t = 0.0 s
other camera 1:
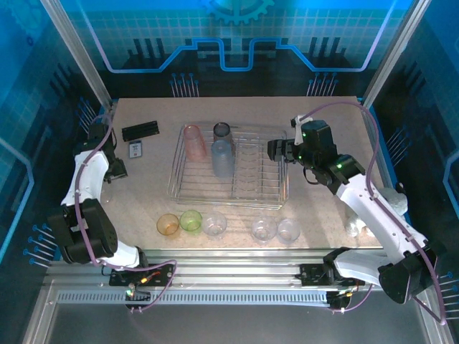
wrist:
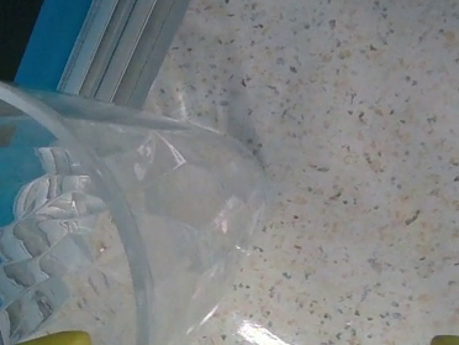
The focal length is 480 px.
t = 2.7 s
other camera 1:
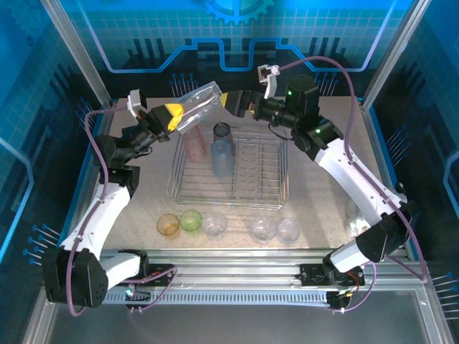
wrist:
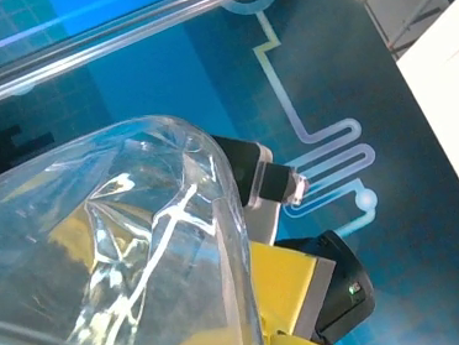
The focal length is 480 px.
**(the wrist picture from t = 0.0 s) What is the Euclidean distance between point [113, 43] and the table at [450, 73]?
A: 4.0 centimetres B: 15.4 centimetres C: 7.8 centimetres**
B

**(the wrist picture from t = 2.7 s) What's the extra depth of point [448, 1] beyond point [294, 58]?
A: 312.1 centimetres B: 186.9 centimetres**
B

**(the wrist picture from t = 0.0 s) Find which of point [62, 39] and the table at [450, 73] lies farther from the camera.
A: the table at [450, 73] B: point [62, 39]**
B

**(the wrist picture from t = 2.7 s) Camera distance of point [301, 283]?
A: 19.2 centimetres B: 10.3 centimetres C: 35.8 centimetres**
A

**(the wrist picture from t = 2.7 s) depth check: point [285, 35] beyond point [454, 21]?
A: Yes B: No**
B

